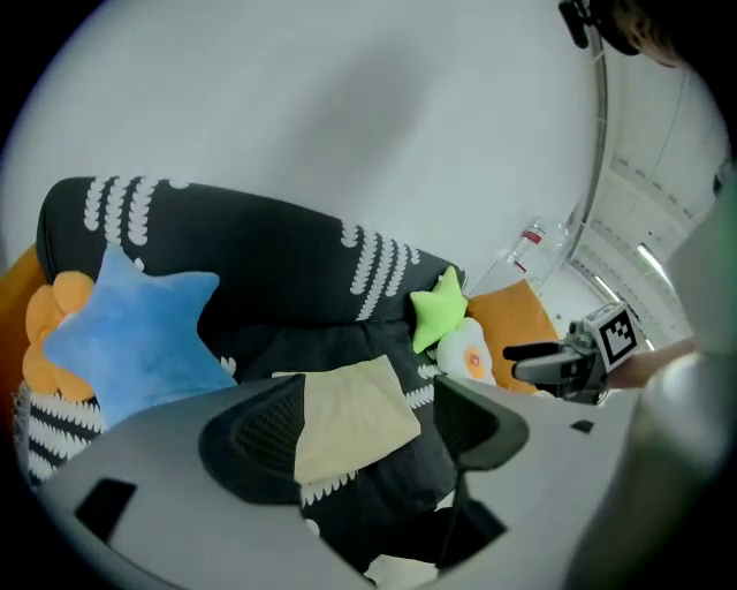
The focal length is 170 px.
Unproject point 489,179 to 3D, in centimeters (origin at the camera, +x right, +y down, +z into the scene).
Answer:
(47.0, -45.1, 53.1)

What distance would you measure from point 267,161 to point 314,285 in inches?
11.66

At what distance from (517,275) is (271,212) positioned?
1.32 metres

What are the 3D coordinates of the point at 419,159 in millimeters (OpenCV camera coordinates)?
(134, -366, 396)

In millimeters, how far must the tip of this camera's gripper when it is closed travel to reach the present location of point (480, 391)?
65

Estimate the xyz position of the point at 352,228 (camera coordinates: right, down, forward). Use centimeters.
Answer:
(-4.5, -16.6, 42.7)

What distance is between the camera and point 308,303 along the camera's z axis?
1.427 ft

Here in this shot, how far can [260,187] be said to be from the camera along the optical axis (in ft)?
0.97

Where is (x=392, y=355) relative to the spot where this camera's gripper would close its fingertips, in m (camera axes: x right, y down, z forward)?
(0.060, 0.140, 0.412)

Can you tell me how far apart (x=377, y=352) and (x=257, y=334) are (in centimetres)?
33.2

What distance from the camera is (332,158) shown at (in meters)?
0.32

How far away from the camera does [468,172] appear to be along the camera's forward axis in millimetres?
479

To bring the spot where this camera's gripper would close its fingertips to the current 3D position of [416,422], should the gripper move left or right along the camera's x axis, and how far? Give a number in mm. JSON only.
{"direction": "right", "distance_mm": 102}

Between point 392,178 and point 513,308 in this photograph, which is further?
point 513,308

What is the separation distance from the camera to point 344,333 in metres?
0.51

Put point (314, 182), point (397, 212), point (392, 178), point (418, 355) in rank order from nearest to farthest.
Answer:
point (314, 182) → point (392, 178) → point (397, 212) → point (418, 355)

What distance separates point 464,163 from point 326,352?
2.355ft

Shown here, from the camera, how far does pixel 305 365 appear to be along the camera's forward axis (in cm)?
37.4

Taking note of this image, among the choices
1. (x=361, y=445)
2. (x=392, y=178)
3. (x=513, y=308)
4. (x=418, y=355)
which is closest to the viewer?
(x=361, y=445)

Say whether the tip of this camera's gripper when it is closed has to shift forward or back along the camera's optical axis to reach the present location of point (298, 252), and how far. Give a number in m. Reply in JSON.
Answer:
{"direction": "forward", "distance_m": 0.257}

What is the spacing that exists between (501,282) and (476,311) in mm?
501

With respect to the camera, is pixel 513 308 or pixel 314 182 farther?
pixel 513 308

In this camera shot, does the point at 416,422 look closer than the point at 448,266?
Yes

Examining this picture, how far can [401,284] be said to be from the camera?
582 millimetres

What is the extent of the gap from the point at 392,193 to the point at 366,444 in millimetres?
602

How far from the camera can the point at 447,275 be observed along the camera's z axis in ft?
2.20

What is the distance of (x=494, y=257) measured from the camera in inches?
38.99
